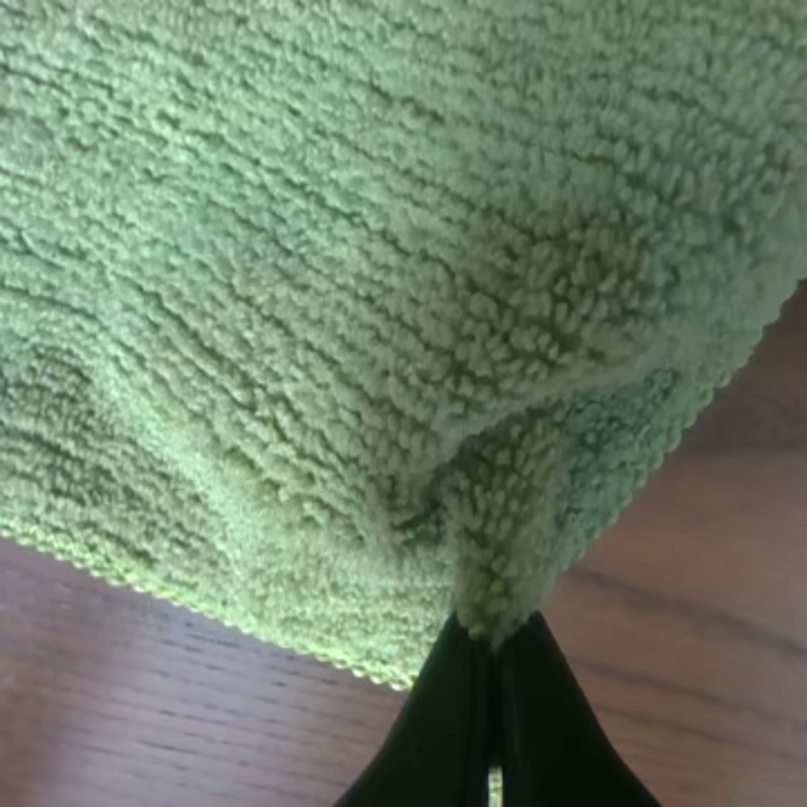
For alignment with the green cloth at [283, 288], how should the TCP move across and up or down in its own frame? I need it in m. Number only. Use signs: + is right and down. [-0.028, -0.043]
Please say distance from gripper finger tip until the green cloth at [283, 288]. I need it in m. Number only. 0.058
